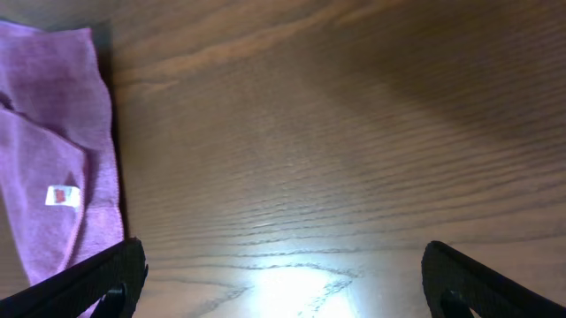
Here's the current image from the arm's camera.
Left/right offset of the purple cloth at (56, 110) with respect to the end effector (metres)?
0.230 to the left
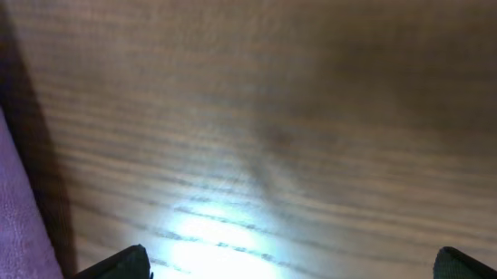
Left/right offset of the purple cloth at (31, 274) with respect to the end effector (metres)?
0.142 to the left
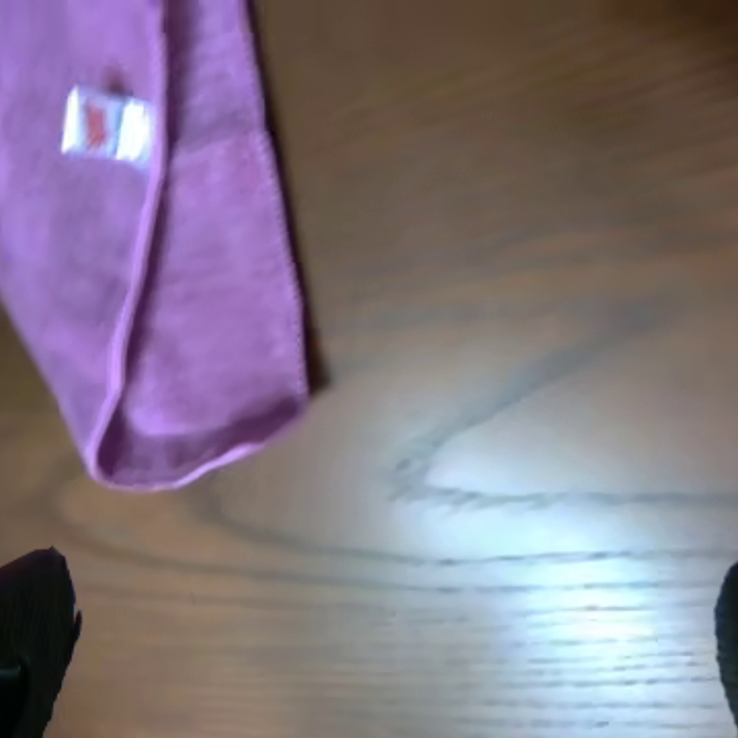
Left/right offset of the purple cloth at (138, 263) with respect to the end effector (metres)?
0.096 to the left
